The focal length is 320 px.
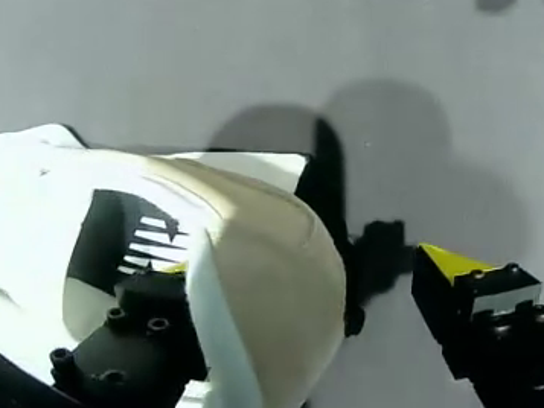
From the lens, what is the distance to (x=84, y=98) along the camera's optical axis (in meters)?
0.174

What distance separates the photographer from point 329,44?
15.2cm

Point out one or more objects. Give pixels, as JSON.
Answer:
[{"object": "heel collar", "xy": [267, 285]}]

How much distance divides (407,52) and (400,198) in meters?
0.079

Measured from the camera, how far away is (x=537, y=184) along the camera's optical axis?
0.144 meters

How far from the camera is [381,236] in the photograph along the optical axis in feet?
0.525

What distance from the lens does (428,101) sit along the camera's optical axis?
14.9cm

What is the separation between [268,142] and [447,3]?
132 mm

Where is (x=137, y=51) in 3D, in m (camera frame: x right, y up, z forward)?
(-0.084, 0.085, 0.166)

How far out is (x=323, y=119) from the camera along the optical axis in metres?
0.157

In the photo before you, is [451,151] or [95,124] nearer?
[451,151]

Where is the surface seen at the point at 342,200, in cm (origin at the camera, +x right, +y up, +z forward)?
(3.5, 0.2, 16.0)

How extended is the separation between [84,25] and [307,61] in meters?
0.157

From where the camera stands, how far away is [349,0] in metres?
0.147

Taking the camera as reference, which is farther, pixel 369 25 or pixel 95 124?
pixel 95 124

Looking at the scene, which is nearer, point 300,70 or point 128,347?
point 128,347

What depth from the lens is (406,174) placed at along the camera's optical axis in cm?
15.5

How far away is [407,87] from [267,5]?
0.090 m
